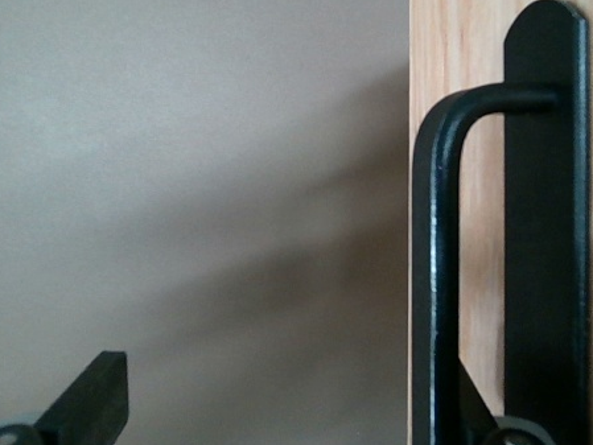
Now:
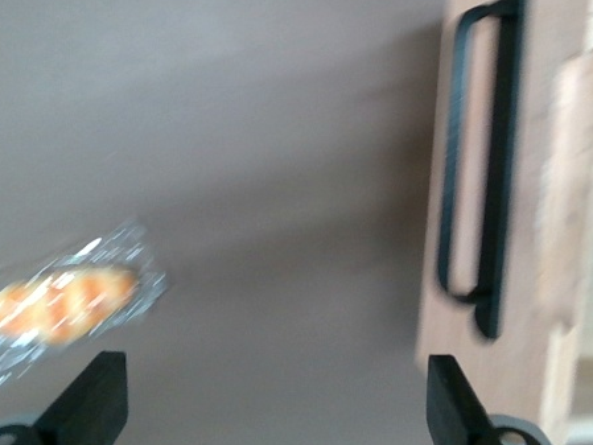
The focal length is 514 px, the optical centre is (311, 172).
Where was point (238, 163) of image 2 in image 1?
[105, 325]
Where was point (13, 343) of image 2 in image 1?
out of view
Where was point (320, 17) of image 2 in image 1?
[209, 105]
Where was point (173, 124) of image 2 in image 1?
[0, 281]
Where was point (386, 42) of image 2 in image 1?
[309, 130]
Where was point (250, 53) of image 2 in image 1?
[109, 166]
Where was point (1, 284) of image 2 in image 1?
out of view
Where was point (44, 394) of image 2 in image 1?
out of view
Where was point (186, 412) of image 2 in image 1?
out of view
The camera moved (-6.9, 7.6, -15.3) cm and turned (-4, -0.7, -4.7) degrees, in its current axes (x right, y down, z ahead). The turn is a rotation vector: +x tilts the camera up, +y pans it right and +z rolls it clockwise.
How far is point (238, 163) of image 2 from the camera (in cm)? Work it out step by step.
Same point in image 1: (105, 325)
Lens distortion: small
Without the rotation = (105, 325) rotated by (4, 0.7, 4.7) degrees = (106, 269)
Parallax in x = 106 - 238 = -132 px
Pixels from centre = 106 - 311 = -205 px
Depth = (focal length · move right - pixels from centre · move ahead) / parallax = (514 · (-6.9) - (-205) · (-15.3)) / (-132) = (-3546.6 - 3136.5) / (-132) = -6683.1 / (-132) = 50.6 cm
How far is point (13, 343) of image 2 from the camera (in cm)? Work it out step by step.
Same point in image 1: out of view, so can't triangulate
Depth ≈ 47.4 cm
